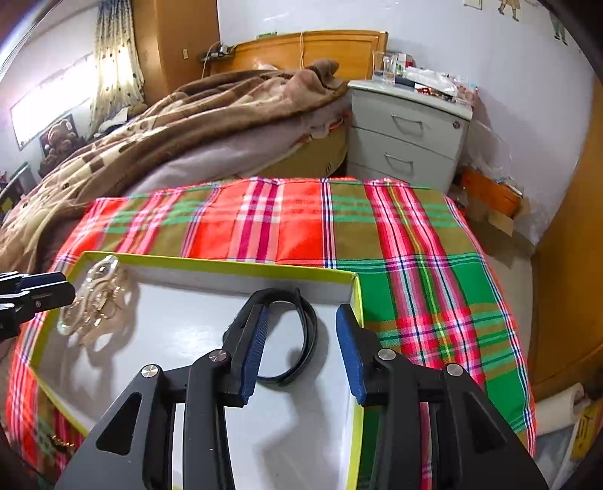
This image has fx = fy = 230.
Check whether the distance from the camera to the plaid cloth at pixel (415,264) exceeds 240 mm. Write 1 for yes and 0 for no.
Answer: 0
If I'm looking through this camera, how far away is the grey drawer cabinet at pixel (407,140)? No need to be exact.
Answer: The depth of the grey drawer cabinet at pixel (407,140) is 609 mm.
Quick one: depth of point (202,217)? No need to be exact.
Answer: The camera is separated from point (202,217) by 227 mm.
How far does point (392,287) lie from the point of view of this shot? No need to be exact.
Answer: The distance between the lens and point (392,287) is 172 mm.
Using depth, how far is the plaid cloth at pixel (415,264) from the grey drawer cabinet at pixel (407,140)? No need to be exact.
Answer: The distance of the plaid cloth at pixel (415,264) from the grey drawer cabinet at pixel (407,140) is about 607 mm.
